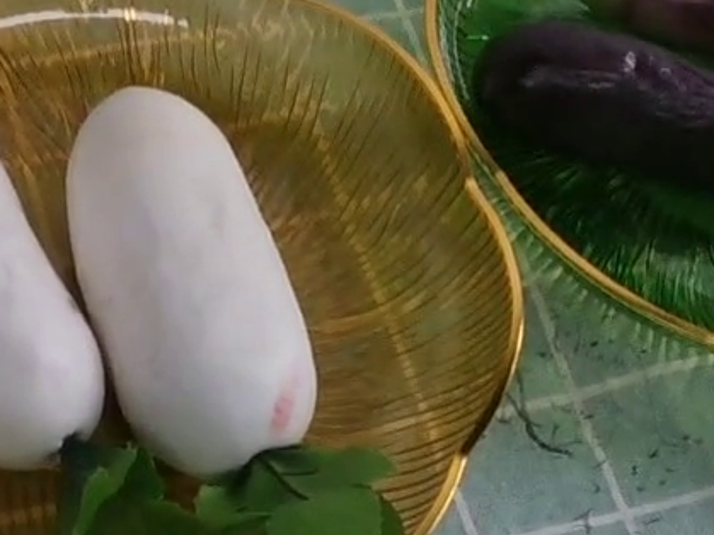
- Depth of the spot at pixel x=333, y=416 from the viewer, in millimetres? Reply in plain English.
- 449 millimeters, roughly.
- Depth to the spot at pixel x=283, y=125, please. Measure in millimetres. Reply in plain English.
- Around 496 millimeters.
- If I'm looking through this camera, how far away is the spot at pixel x=295, y=46, in millimetres? Reply in plain English.
- Roughly 489 millimeters.
- What distance is the spot at pixel x=385, y=312 from the camera at, in millimetres? Reply in plain English.
- Somewhere near 469 millimeters.
